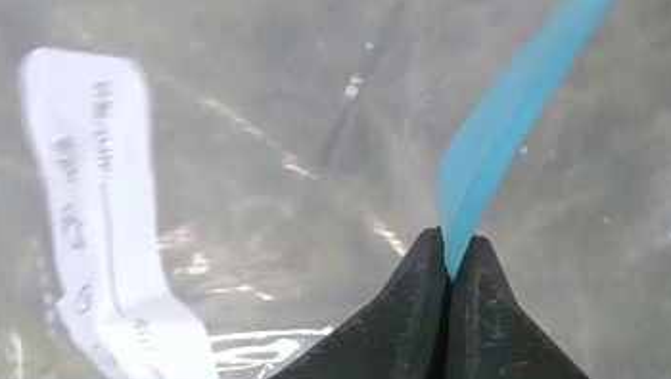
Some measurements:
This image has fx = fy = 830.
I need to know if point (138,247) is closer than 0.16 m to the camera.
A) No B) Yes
A) No

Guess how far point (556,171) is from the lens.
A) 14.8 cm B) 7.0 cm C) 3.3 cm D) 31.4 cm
D) 31.4 cm

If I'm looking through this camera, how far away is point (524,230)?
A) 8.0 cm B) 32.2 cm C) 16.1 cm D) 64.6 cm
B) 32.2 cm

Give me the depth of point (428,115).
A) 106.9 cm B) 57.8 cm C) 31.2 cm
C) 31.2 cm

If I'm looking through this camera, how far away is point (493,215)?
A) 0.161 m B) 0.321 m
B) 0.321 m

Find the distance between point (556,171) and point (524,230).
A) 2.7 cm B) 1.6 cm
A) 2.7 cm

